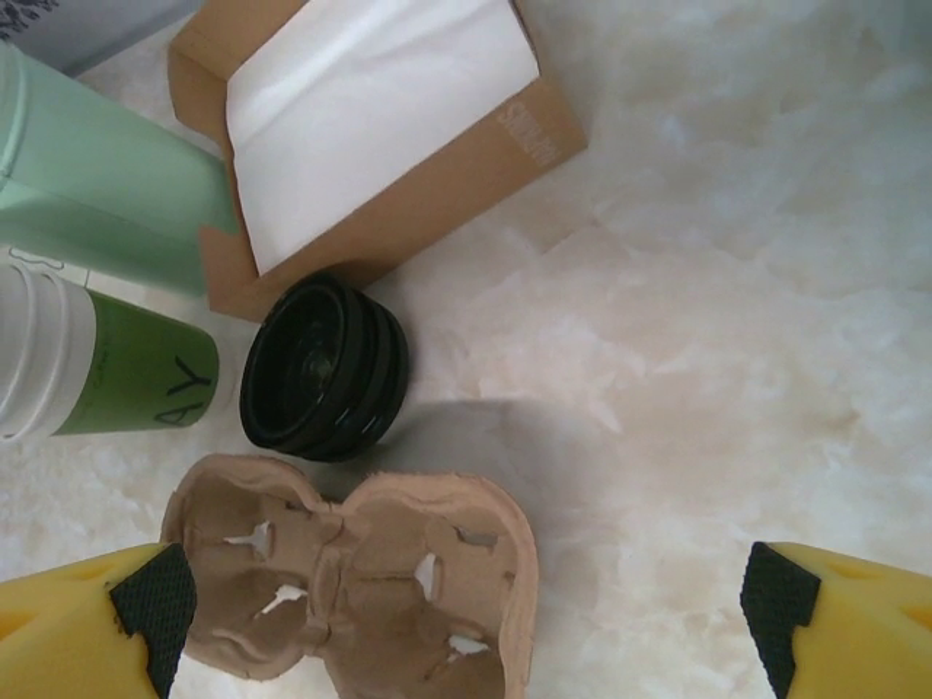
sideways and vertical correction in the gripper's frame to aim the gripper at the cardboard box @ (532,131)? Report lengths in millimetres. right by 29 mm, up by 52 mm
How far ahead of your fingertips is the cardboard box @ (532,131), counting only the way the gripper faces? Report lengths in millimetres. 200 mm
